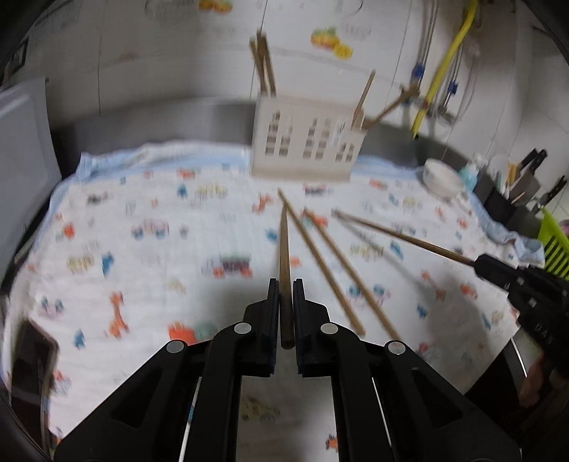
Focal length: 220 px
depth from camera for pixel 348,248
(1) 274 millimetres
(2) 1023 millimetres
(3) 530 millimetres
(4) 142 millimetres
1
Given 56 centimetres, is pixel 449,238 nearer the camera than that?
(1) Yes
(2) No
1
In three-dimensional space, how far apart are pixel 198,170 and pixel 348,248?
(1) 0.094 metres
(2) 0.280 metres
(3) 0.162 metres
2
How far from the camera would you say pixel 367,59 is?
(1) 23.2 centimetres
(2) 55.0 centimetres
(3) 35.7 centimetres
3
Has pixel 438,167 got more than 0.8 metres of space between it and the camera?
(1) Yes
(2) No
2
